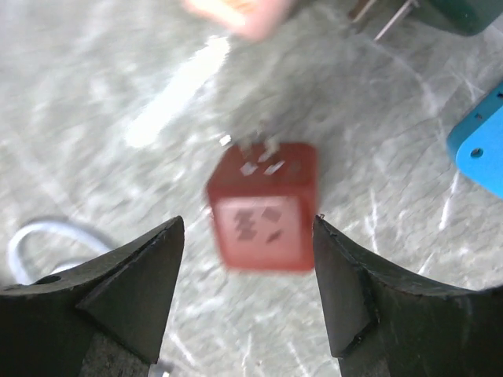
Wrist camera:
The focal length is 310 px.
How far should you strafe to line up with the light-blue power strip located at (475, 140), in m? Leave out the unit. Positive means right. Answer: 0.117
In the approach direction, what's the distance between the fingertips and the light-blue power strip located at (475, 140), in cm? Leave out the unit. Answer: 3.8
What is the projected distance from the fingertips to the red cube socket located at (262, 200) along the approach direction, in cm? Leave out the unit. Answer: 0.8
